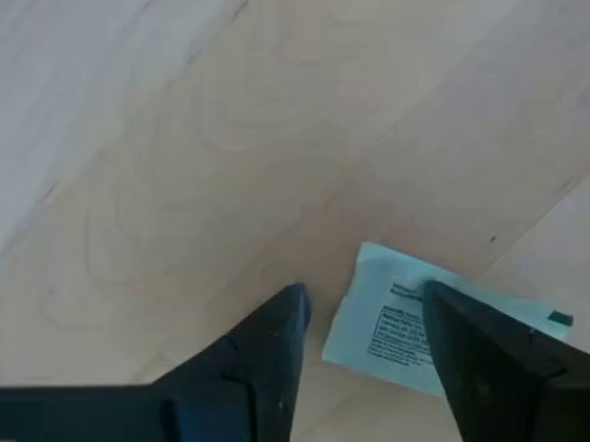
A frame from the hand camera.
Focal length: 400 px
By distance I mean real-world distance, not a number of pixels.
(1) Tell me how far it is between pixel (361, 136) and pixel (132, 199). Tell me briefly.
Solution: About 5.7 cm apart.
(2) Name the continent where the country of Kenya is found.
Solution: Africa
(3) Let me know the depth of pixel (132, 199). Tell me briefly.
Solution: It's about 9.9 cm away.
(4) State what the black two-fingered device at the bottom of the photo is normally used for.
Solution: Gripping and picking up objects
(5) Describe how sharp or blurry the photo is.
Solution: Somewhat blurry and soft
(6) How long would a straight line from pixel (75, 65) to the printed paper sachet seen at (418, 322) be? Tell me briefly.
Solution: 10.4 cm or so.
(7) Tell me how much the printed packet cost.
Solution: Can't tell from the photo
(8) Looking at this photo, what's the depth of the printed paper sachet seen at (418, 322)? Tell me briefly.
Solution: Roughly 10.1 cm.
